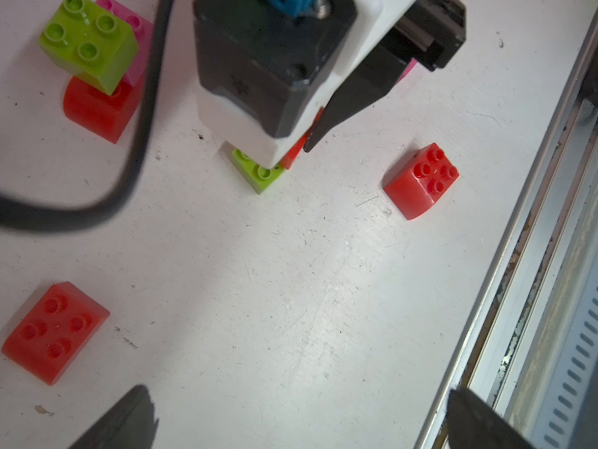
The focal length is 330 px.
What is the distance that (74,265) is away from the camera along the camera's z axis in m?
0.200

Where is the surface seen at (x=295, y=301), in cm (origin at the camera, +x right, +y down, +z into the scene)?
(-0.2, 5.0, 23.4)

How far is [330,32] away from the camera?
0.258 ft

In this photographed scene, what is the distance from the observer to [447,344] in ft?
0.865

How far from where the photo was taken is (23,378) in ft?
0.622

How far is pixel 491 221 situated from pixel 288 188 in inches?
7.02

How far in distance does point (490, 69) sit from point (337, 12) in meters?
0.279

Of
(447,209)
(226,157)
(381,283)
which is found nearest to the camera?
(226,157)

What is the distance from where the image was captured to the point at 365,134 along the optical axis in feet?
0.844

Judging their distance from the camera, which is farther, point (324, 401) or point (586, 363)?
point (586, 363)

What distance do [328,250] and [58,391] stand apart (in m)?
0.186

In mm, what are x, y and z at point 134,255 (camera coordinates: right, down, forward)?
(-105, 18, 209)

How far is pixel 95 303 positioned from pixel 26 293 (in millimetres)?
39

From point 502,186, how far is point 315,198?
17.1 centimetres

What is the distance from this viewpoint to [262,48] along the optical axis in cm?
7.3

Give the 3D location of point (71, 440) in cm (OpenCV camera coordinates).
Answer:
(-13.4, 11.9, 19.4)

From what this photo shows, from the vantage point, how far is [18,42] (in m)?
0.200

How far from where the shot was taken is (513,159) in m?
0.294

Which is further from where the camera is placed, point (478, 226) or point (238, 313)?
point (478, 226)

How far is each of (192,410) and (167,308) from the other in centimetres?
6.3

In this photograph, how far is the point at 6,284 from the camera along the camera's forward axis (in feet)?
0.626

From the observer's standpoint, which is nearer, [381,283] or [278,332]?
[278,332]

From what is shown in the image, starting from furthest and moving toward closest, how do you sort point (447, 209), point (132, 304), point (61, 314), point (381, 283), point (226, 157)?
point (447, 209), point (381, 283), point (226, 157), point (132, 304), point (61, 314)
